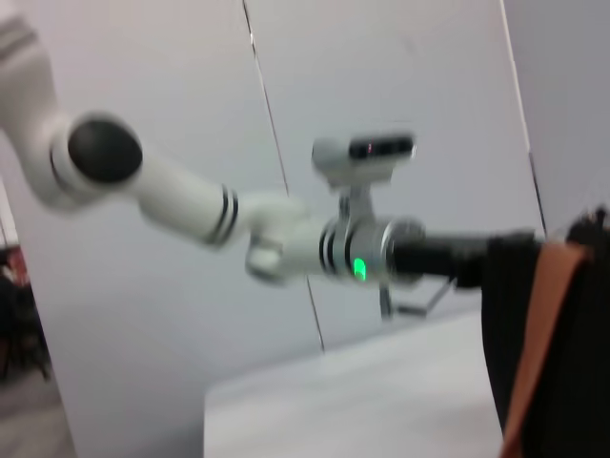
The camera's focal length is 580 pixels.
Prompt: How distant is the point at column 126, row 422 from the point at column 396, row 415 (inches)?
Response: My estimate is 18.1 inches.

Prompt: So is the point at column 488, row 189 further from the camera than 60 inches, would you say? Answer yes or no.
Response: no

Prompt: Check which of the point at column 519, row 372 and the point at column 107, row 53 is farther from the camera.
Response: The point at column 107, row 53 is the farther one.

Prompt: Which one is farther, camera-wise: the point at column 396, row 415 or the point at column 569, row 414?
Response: That's the point at column 396, row 415.

